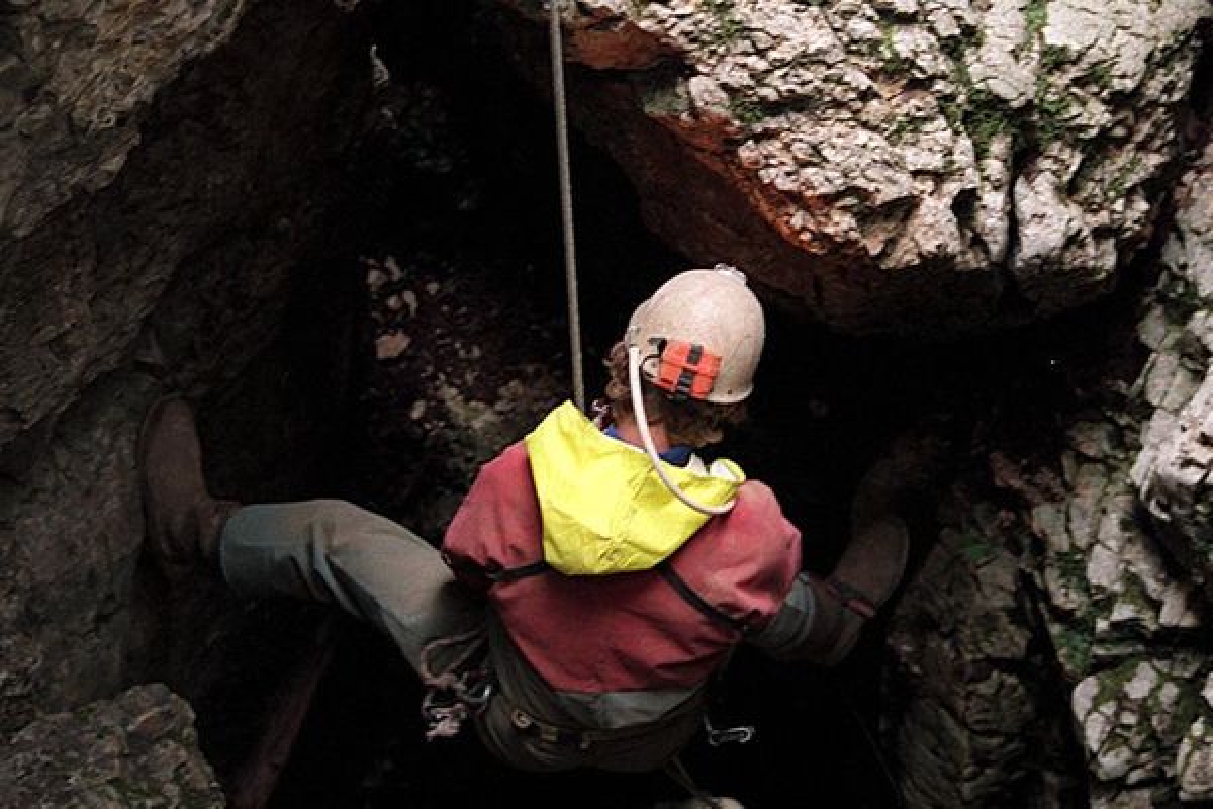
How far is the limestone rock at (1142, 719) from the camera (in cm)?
310.2
